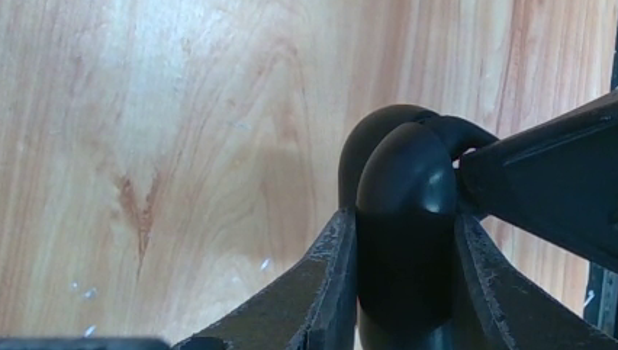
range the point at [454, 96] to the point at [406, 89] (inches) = 0.9
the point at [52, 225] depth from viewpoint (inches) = 7.3
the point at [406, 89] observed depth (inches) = 9.2
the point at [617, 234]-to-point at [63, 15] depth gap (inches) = 2.4
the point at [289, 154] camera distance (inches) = 8.4
